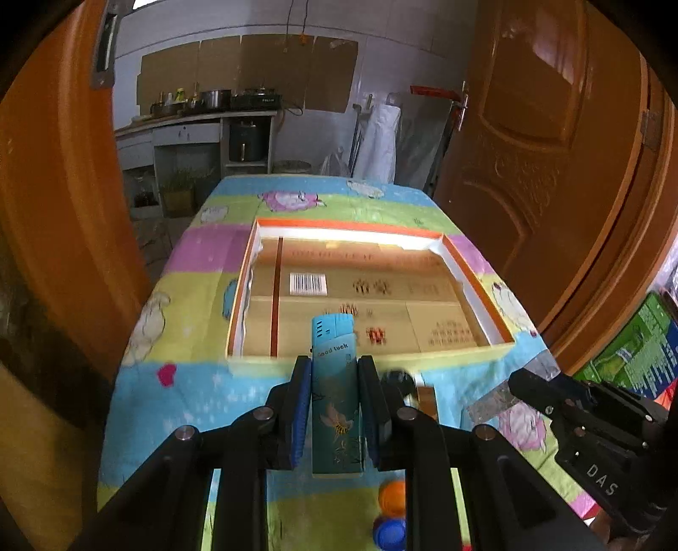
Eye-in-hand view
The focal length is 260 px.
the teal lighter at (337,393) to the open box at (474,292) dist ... 28.6 cm
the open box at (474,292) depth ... 31.8 cm
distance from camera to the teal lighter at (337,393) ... 10.7 cm
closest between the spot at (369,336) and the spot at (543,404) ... the spot at (543,404)
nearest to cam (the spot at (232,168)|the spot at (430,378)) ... the spot at (430,378)
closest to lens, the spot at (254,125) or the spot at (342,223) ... the spot at (342,223)
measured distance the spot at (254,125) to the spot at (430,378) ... 170.9 cm
